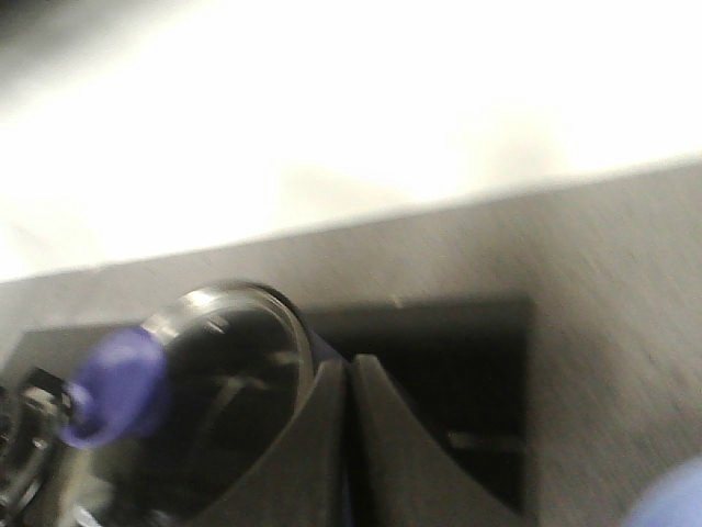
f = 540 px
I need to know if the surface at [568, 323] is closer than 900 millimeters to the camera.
yes

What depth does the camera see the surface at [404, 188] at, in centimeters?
51.1

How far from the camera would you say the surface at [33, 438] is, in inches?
13.3

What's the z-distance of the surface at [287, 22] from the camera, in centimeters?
39.6

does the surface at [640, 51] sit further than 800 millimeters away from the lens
no

